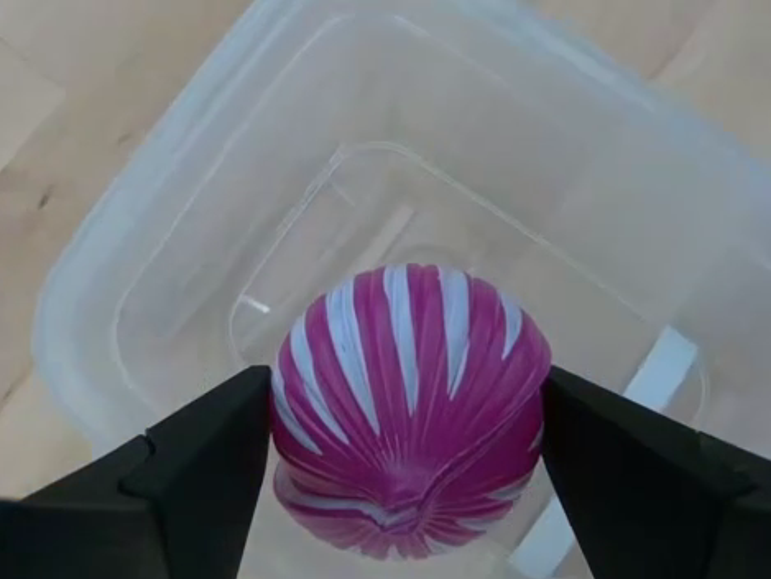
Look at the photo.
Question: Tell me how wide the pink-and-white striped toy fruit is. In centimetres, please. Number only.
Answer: 4.8

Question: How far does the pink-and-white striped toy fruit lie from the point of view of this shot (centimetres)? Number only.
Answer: 8.8

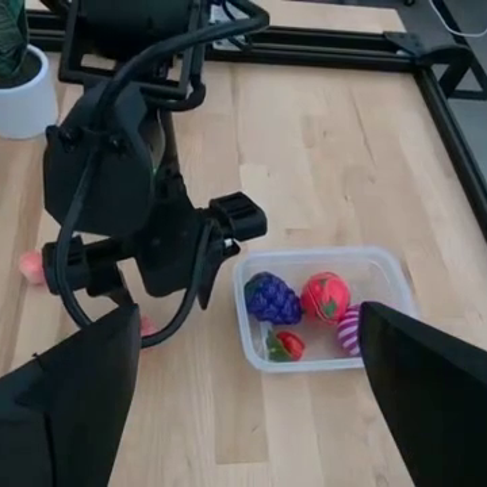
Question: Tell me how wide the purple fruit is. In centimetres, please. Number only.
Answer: 5.2

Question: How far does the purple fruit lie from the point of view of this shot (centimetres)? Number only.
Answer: 42.4

